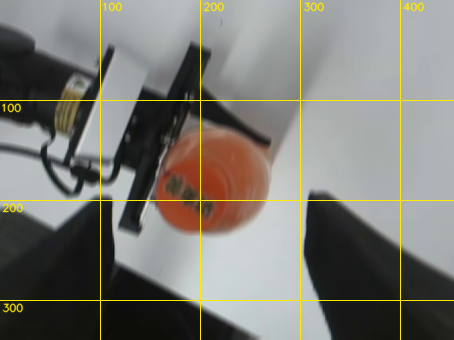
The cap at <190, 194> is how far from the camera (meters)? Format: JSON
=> {"value_m": 0.143}
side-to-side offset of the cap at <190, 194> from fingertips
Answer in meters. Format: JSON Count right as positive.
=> {"right_m": -0.007}
